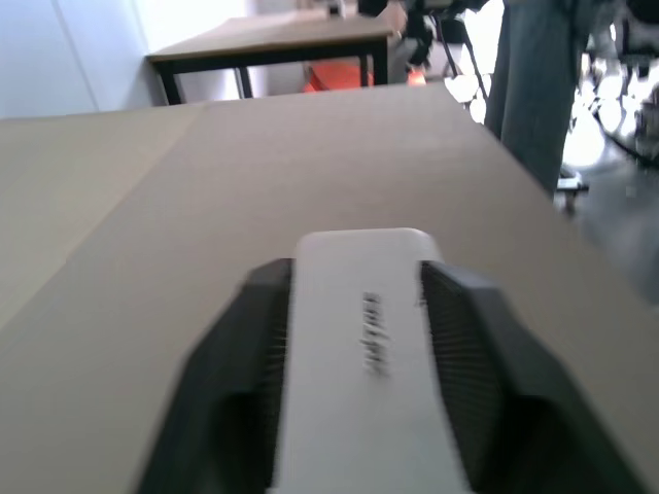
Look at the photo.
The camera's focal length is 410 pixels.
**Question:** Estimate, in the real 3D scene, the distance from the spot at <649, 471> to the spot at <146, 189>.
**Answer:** about 434 millimeters

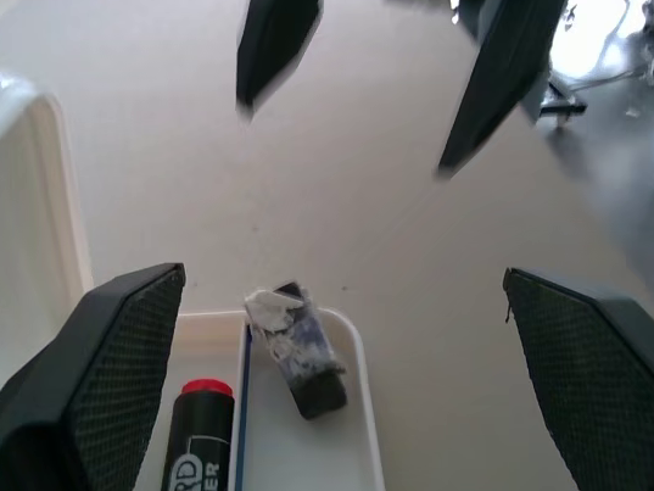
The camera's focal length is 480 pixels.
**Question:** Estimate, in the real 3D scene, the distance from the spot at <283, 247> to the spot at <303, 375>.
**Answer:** about 81 millimeters

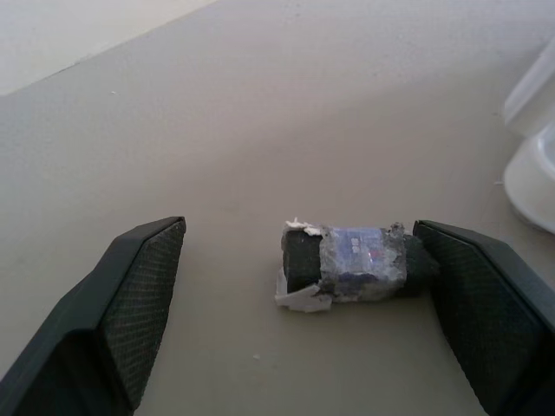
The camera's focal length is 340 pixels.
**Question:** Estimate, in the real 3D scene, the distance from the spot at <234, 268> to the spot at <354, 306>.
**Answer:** about 35 millimeters

